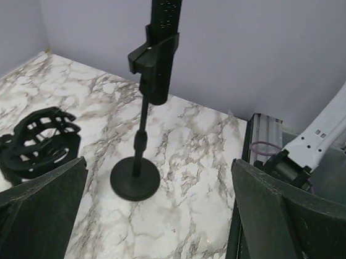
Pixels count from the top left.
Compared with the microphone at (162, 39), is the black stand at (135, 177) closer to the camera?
no

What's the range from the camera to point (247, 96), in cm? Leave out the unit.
75.6

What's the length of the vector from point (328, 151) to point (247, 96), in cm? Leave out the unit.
28.9

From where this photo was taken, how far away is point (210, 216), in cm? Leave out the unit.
50.7

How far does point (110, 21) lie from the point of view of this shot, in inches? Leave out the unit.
28.8

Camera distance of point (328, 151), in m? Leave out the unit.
0.718

